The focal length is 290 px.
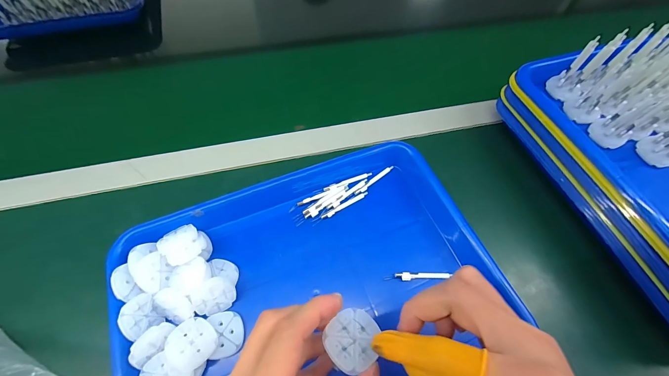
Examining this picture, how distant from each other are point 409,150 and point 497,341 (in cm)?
22.1

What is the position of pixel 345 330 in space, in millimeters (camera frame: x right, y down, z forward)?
(7, 93, 189)

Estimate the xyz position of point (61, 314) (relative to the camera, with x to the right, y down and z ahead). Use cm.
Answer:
(-25.1, 11.6, 26.7)

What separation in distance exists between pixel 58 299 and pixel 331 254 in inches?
10.22

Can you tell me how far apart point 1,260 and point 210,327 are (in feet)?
0.72

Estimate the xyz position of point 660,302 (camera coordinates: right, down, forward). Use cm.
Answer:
(29.4, 10.3, 26.2)

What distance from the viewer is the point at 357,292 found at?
280 mm

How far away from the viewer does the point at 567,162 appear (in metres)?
0.31

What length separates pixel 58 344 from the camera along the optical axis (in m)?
0.25

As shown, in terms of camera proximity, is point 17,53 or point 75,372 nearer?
point 75,372

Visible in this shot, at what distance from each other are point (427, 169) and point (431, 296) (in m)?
0.18

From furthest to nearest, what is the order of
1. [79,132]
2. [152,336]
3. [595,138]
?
[79,132] → [595,138] → [152,336]

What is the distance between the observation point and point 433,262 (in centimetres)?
29.7

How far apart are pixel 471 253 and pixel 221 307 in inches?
9.55

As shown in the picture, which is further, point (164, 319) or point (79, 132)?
point (79, 132)

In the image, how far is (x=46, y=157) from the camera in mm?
535

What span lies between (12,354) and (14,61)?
1.663 feet

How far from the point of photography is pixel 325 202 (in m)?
0.32

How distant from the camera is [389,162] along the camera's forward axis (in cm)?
34.7

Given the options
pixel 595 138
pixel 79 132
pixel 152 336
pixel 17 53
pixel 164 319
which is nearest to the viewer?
pixel 152 336

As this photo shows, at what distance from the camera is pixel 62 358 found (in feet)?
0.82

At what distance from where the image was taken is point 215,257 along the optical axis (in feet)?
0.94
